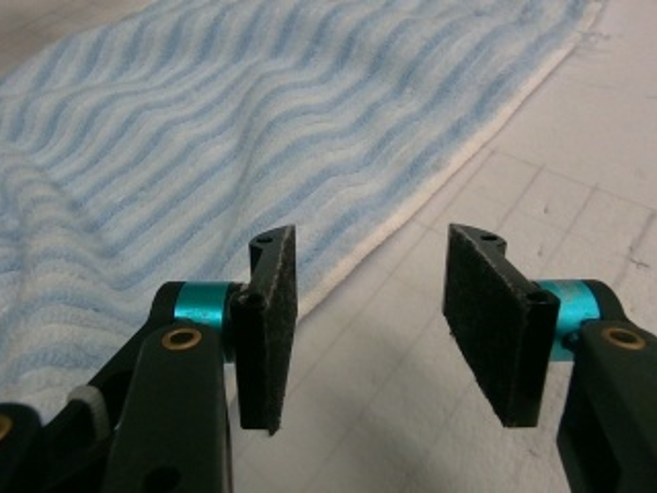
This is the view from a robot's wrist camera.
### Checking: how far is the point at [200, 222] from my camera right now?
Maybe 0.173 m.

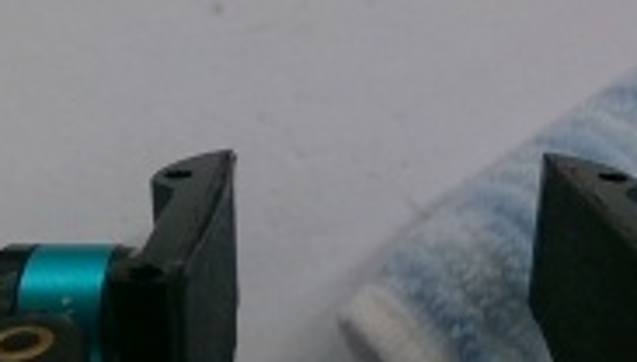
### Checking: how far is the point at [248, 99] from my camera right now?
Maybe 0.144 m.

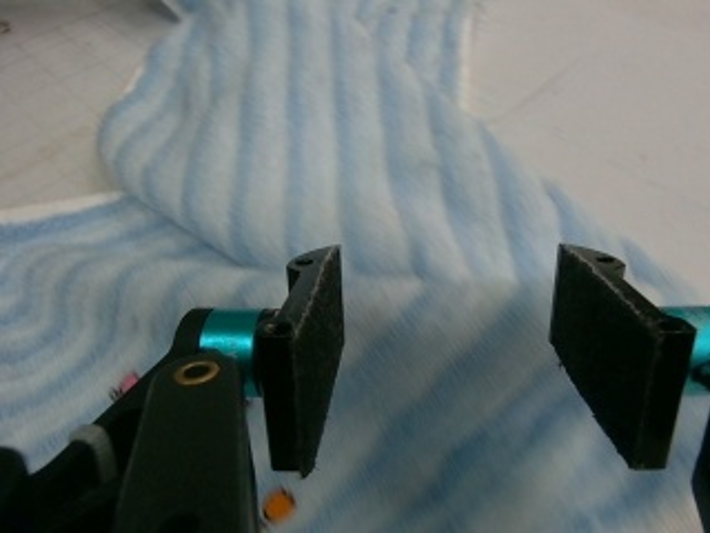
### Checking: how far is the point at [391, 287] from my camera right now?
Maybe 0.158 m.

